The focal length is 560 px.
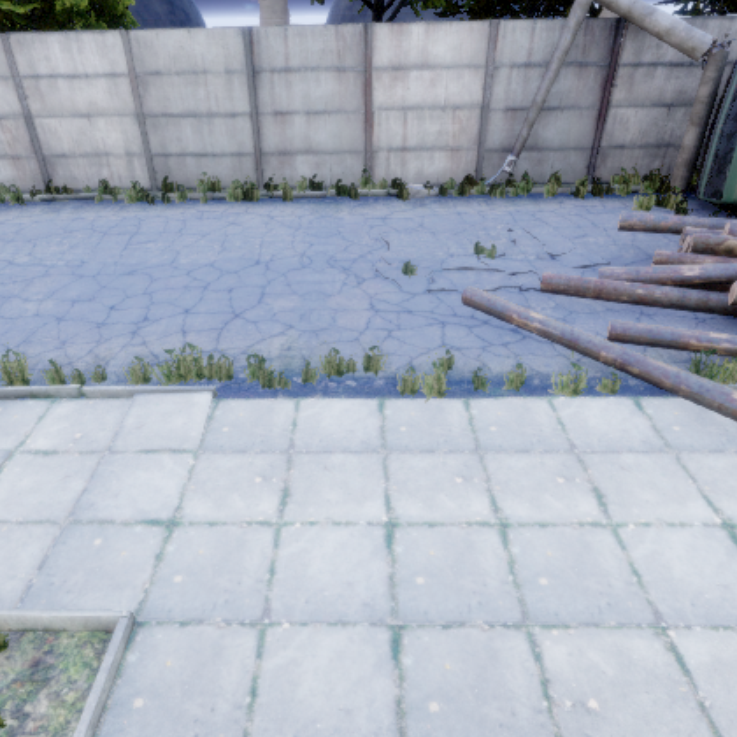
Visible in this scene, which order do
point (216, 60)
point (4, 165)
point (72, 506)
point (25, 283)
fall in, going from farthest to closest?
1. point (4, 165)
2. point (216, 60)
3. point (25, 283)
4. point (72, 506)

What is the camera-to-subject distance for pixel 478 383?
22.6ft

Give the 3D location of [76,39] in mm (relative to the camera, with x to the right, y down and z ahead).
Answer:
(-7004, -7861, 13153)

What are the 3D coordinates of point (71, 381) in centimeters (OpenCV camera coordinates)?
(-379, 17, 695)

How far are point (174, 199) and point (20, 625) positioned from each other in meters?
12.3

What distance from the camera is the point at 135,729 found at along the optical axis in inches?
141

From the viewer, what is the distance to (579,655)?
4.10 m

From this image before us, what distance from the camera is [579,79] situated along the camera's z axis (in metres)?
14.0

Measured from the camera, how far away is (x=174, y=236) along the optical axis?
1190 centimetres

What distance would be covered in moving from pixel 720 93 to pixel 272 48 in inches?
428

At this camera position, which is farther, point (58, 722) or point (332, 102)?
point (332, 102)

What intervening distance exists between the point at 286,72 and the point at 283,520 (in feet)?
40.4

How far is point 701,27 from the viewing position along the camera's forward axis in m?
13.3

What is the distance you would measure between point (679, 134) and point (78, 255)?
1456 centimetres

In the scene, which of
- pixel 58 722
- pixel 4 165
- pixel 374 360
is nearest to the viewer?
pixel 58 722

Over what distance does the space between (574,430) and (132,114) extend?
13.4 metres

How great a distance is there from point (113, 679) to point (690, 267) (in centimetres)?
907

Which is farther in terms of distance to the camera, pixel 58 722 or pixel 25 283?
pixel 25 283

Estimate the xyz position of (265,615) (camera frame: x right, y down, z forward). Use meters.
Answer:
(-0.81, 1.92, 4.31)

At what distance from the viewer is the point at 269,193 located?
47.1 ft

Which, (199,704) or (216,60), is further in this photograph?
(216,60)

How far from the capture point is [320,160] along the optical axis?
48.6ft

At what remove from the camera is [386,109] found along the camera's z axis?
14.2 meters
